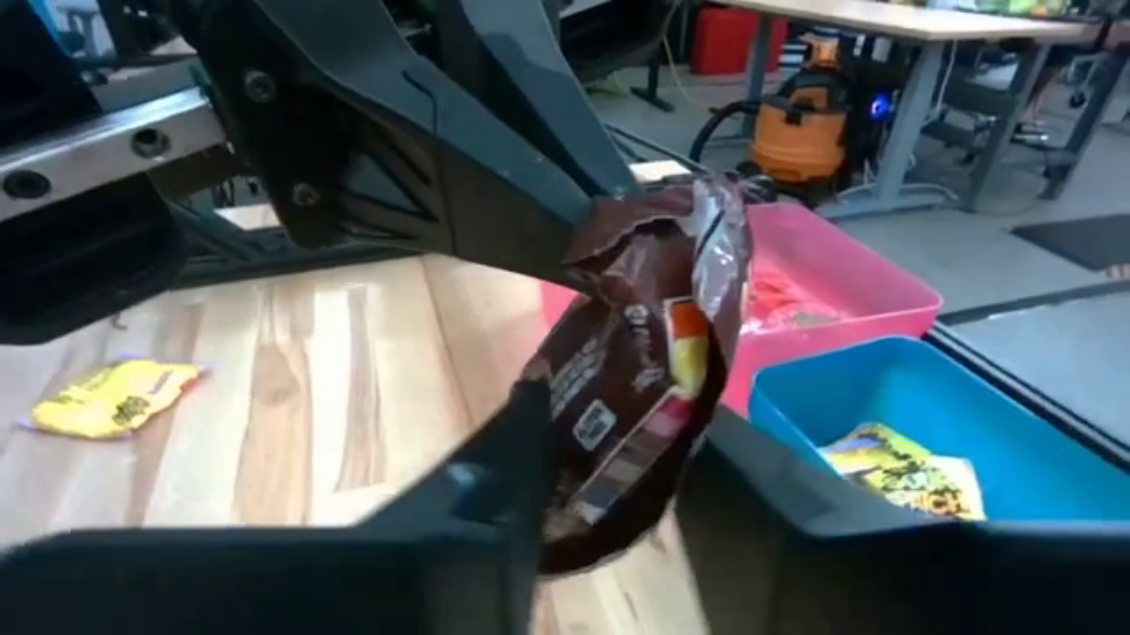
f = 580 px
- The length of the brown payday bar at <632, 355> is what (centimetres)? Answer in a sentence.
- The object referred to as the brown payday bar at <632, 355> is roughly 6.3 cm long.
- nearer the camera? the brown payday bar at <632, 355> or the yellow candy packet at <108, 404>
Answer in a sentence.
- Depth-wise, of the brown payday bar at <632, 355> and the yellow candy packet at <108, 404>, the nearer is the brown payday bar.
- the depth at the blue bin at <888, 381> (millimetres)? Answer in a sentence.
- In camera coordinates, the blue bin at <888, 381> has a depth of 363 mm.
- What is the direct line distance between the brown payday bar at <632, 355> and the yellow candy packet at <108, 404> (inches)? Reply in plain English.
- Straight-line distance, the brown payday bar at <632, 355> to the yellow candy packet at <108, 404>: 16.9 in.
